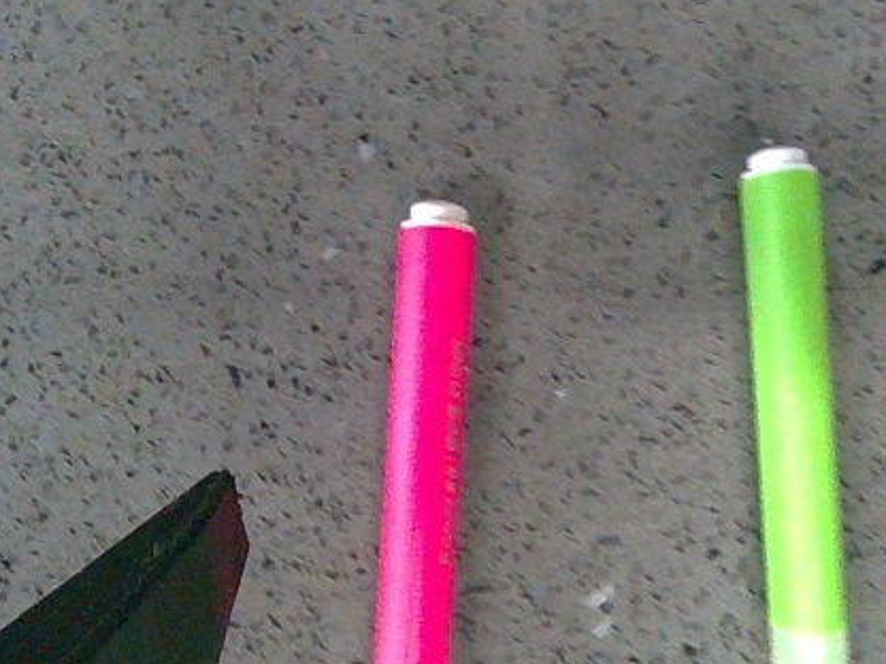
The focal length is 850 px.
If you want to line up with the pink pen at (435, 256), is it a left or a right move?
Left
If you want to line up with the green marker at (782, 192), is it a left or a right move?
Right
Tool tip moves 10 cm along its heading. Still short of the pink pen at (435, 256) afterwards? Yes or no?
No
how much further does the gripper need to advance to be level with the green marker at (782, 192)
8 cm
